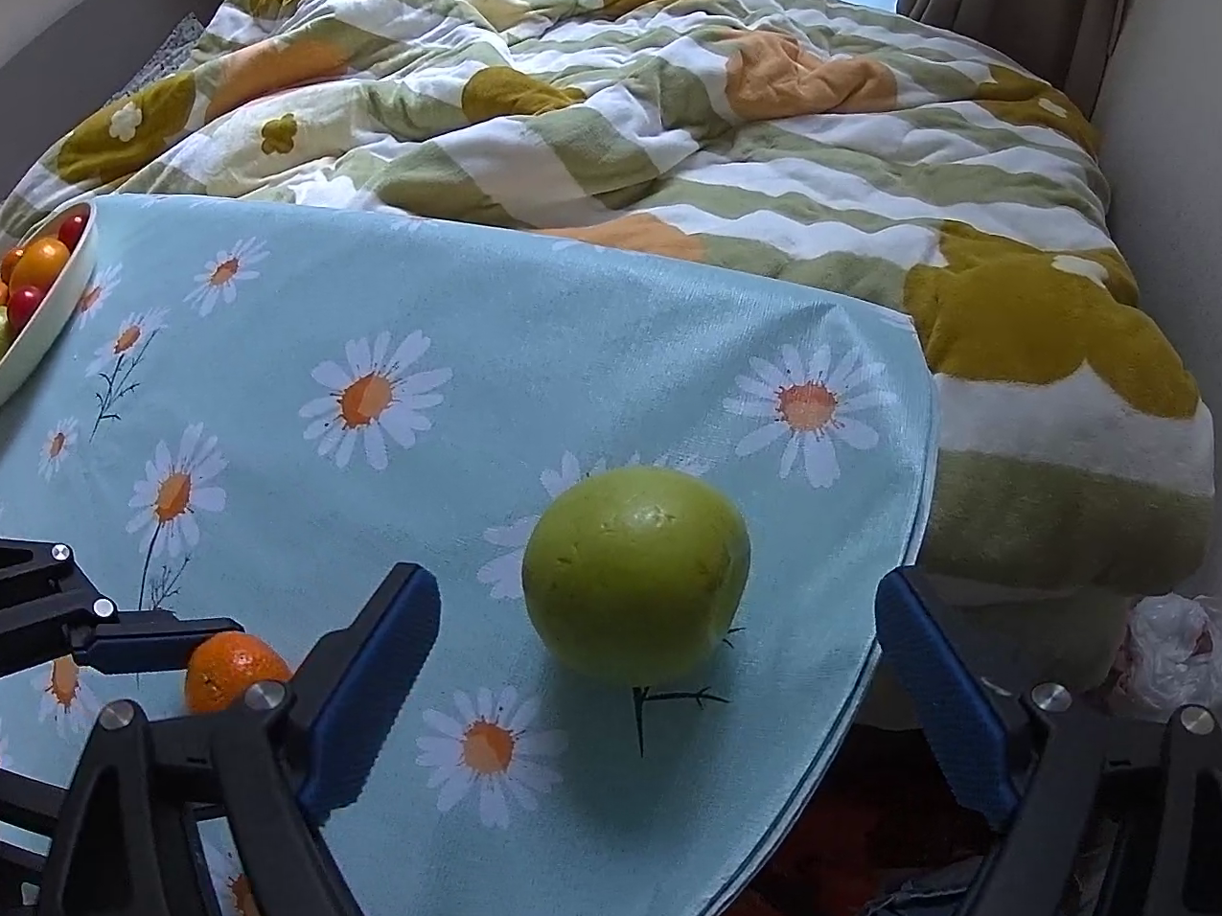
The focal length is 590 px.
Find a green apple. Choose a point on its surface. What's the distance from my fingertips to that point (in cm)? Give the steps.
Where the fingertips would meet: at (657, 577), depth ≈ 12.9 cm
Green apple: at (635, 575), depth ≈ 11.1 cm
Forward = object depth - fingertip depth = 11.1 - 12.9 = -1.8 cm
Right of the fingertips ≈ -0.4 cm
Down from the fingertips ≈ -0.6 cm
Distance = √(forward² + right² + down²) = √((-1.8)² + (-0.4)² + (-0.6)²) = 1.9 cm
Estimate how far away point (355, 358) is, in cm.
20.6
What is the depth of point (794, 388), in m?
0.19
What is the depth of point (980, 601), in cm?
31.5
